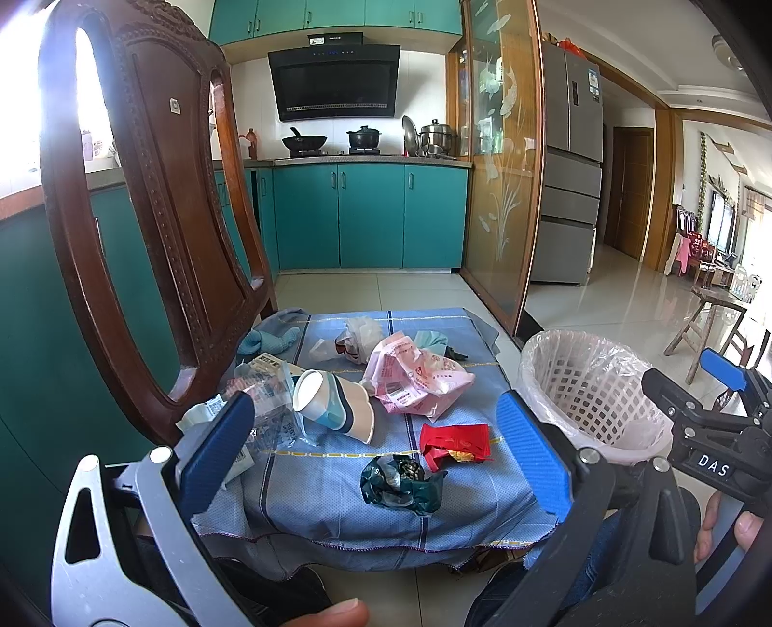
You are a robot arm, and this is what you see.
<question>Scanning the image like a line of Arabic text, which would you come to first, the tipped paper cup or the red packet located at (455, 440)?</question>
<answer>the red packet</answer>
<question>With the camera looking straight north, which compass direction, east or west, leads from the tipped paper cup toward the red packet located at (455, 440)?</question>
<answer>east</answer>
